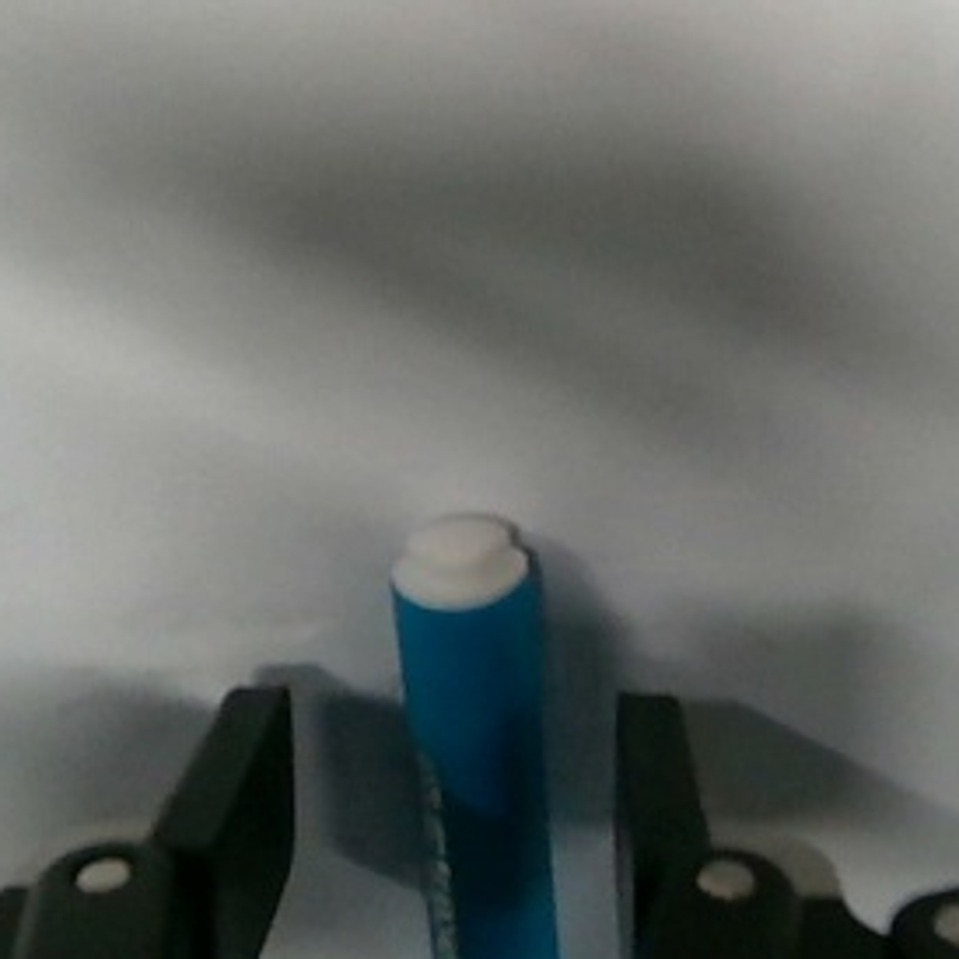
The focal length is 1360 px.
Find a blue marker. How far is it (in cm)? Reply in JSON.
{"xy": [484, 841], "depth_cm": 15.3}
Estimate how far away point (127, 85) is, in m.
0.151
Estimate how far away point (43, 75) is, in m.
0.151
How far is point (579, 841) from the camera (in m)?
0.169
